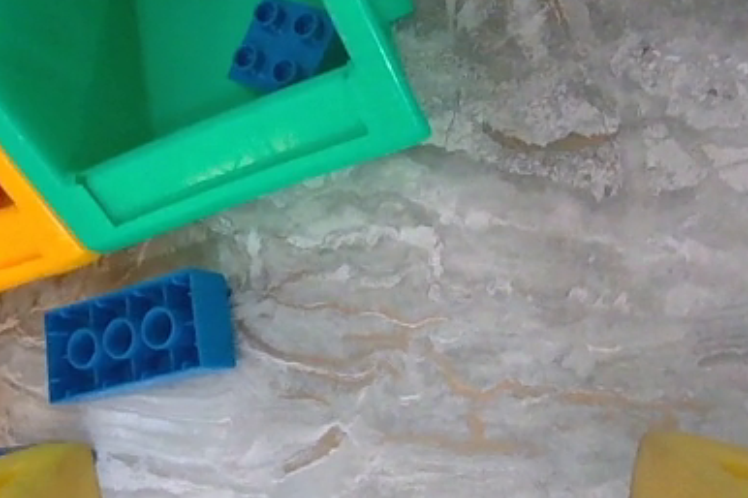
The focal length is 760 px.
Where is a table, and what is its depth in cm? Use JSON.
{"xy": [665, 208], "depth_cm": 20.8}
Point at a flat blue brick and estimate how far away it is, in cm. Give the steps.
Position in the image: (140, 334)
Edge pixels: (127, 287), (147, 380)
Span in the image = √((147 − 127)² + (380 − 287)²) = 95 px
True span ≈ 3.2 cm
Distance from the camera = focal length × true span / span in the image = 760 × 3.2 / 95 = 25.6 cm
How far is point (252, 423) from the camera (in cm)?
24.7
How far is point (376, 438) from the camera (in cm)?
22.8
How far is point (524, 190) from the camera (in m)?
0.225
